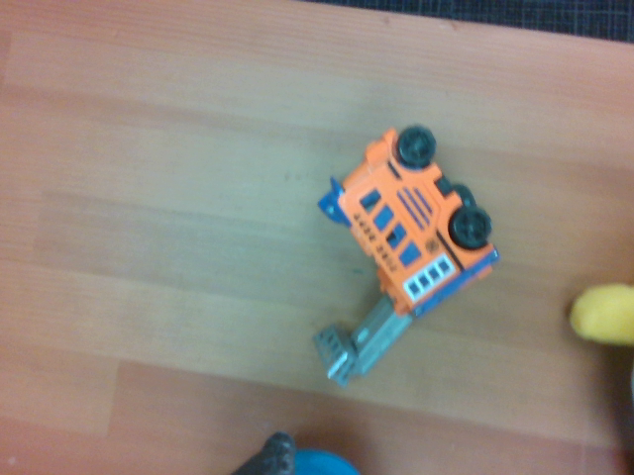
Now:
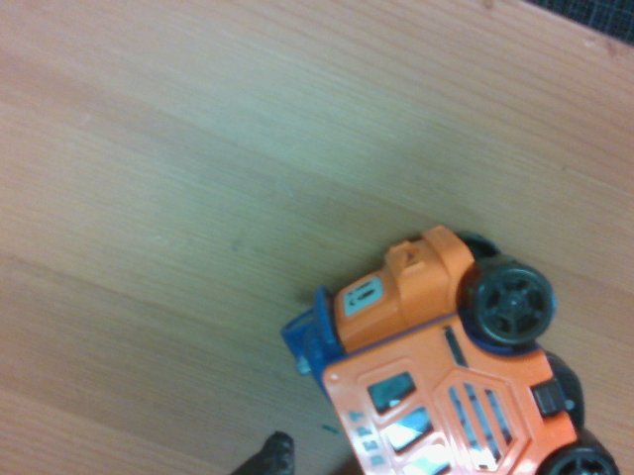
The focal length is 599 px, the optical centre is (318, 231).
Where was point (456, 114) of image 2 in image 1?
[385, 80]
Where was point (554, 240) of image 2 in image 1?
[456, 133]
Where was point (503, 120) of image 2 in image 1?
[411, 76]
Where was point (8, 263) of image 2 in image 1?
[170, 216]
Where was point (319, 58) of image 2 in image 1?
[307, 70]
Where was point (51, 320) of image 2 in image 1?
[197, 242]
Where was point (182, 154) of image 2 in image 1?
[248, 136]
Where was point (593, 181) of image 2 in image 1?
[468, 96]
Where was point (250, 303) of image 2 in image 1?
[301, 207]
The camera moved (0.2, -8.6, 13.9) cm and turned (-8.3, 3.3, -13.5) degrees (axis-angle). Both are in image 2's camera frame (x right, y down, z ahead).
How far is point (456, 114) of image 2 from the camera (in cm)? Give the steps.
In image 1: (385, 80)
Lens distortion: small
With the camera's turn undone = (385, 80) rotated by (8.3, -3.3, 13.5) degrees = (398, 3)
Parallax in y = 3 - 114 = -111 px
Pixels from centre = 3 - 231 = -228 px
Depth = (focal length · move down - pixels from centre · move ahead) / parallax = (599 · (-8.6) - (-228) · 13.9) / (-111) = (-5151.4 - (-3169.2)) / (-111) = -1982.2 / (-111) = 17.9 cm
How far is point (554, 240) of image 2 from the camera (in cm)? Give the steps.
In image 1: (456, 133)
Lens distortion: small
With the camera's turn undone = (456, 133) rotated by (8.3, -3.3, 13.5) degrees = (454, 76)
Parallax in y = 76 - 240 = -164 px
Pixels from centre = 76 - 231 = -155 px
Depth = (focal length · move down - pixels from centre · move ahead) / parallax = (599 · (-8.6) - (-155) · 13.9) / (-164) = (-5151.4 - (-2154.5)) / (-164) = -2996.9 / (-164) = 18.3 cm
